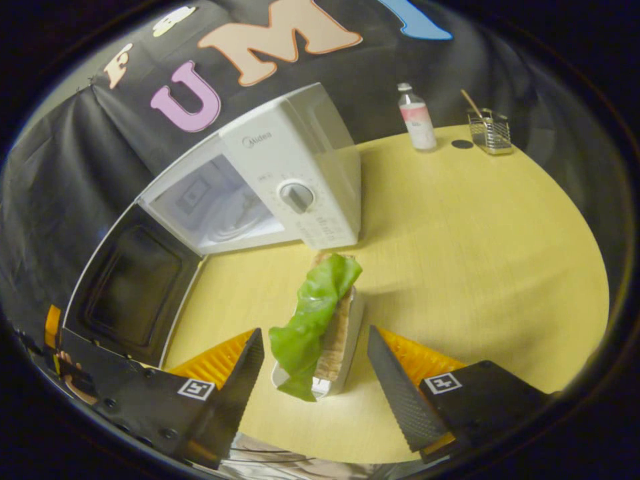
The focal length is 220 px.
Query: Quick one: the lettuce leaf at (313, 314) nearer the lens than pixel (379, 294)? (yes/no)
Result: yes
